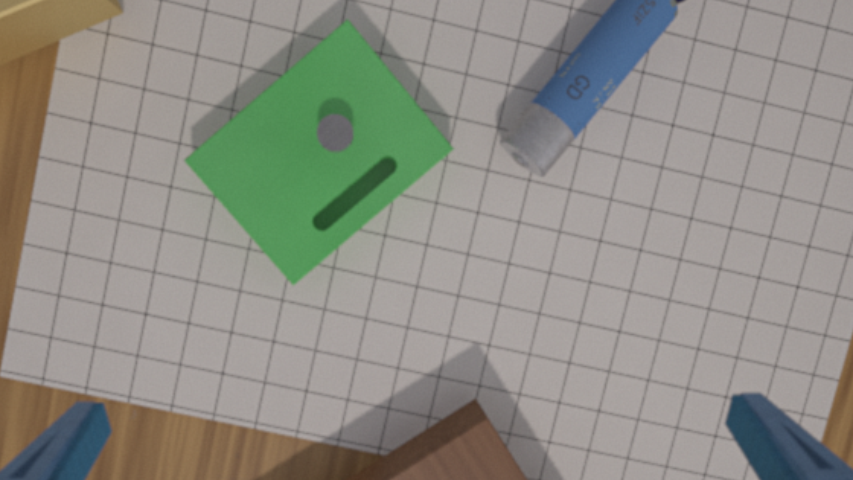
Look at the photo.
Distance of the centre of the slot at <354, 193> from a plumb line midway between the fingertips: 1.6 inches
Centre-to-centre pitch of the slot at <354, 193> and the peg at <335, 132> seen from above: 0.7 inches
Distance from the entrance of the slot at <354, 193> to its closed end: 0.4 inches
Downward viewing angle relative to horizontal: 84°
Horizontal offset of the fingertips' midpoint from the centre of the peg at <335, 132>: 2.3 inches
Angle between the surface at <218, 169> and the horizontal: 0°
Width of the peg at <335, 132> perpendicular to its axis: 0.4 inches
